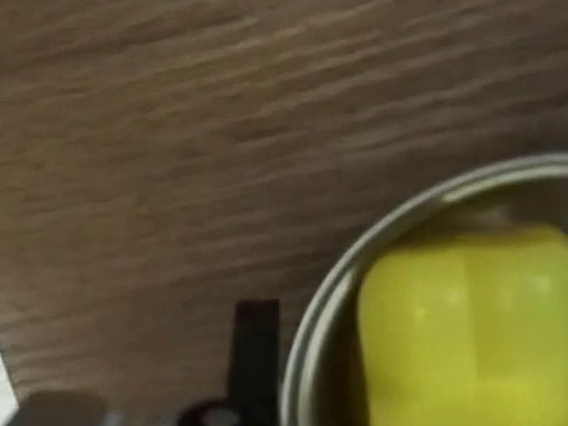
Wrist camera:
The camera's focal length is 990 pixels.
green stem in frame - No.
line length the surface at x=290, y=208 to the surface at x=79, y=188 - 4.6cm.
depth gap the surface at x=133, y=372 vs the surface at x=457, y=188 - 4.2cm.
lobed yellow block position in the image - x=488, y=399
line length the surface at x=556, y=360 to the wood-grained desk at x=191, y=30 - 9.5cm.
